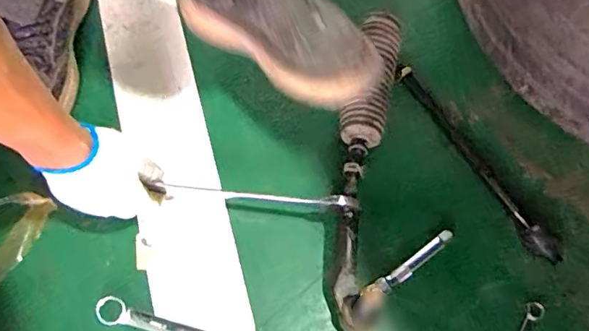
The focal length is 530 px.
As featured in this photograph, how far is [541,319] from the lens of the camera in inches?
22.34

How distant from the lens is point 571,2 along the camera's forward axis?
1.778ft

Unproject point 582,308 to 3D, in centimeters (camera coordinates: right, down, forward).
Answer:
(31.8, 15.8, 57.8)

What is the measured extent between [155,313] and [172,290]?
0.100ft

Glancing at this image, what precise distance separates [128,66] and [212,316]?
0.34 metres

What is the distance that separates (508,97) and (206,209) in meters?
0.42

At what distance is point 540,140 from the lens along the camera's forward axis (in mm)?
676

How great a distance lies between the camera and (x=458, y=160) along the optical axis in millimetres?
644

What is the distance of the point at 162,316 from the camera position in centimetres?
54.6

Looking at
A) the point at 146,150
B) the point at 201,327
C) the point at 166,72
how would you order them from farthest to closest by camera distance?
1. the point at 166,72
2. the point at 146,150
3. the point at 201,327

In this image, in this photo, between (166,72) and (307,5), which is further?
(166,72)

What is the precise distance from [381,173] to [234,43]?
0.23 metres

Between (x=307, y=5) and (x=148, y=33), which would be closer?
(x=307, y=5)

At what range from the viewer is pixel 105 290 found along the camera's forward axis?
555 millimetres

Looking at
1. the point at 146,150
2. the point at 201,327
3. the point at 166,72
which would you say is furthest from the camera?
the point at 166,72

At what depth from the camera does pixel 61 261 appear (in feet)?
1.86

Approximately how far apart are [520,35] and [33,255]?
0.60 meters

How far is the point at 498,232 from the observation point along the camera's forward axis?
0.60 meters

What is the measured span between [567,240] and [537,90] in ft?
0.59

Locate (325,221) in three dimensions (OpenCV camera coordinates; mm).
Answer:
(36, 65, 603)

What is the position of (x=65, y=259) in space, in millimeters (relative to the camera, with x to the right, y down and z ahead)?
(-252, 103, 569)

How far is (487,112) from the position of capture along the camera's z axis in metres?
0.69

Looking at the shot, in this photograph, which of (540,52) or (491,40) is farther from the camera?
(491,40)
